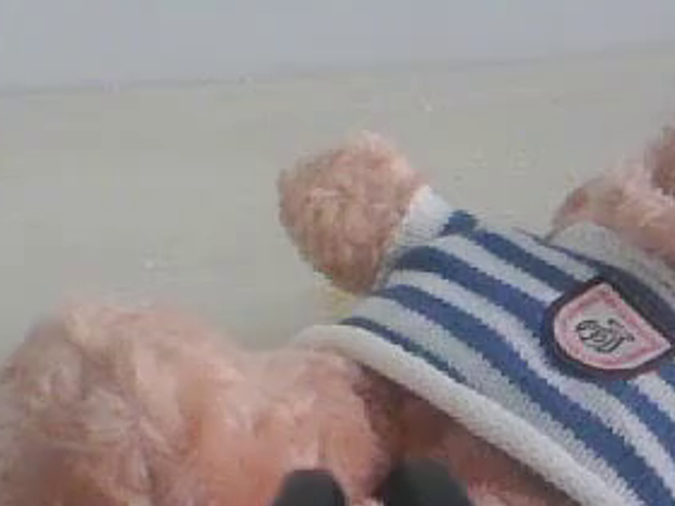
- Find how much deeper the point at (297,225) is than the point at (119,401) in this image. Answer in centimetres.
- 13.1 centimeters
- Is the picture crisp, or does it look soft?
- The picture looks soft and somewhat blurry, with little fine detail.
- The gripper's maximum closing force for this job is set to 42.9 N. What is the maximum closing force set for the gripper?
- The gripper's maximum closing force is set to 42.9 N.
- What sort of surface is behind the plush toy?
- It is a plain, pale surface in an off-white or beige tone.
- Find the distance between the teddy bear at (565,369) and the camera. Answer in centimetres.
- 29.4 centimeters
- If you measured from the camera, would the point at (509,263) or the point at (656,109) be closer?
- the point at (509,263)
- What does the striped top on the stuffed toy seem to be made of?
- Knitted fabric
